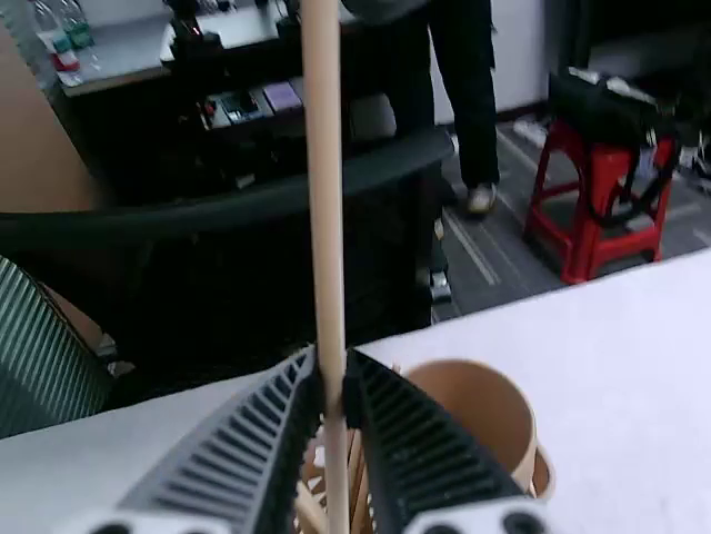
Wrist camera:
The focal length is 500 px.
Is it the black chair near (277, 213) or the cluttered desk near (146, 72) that's farther from the camera?
cluttered desk

distance camera the surface at (206, 127)
Report lengths in metres. Number only.
1.51

The surface at (493, 406) is how far from the camera? Report lengths in metres. Number only.
0.26

